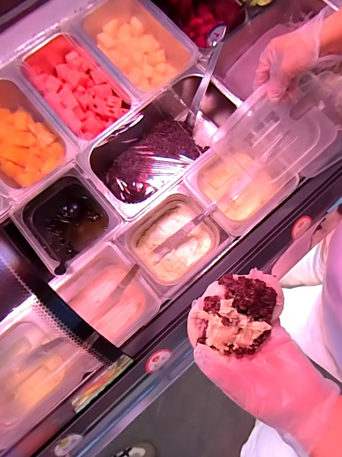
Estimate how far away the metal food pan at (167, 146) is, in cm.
60.9
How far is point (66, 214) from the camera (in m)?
0.535
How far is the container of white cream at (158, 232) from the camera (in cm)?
56.7
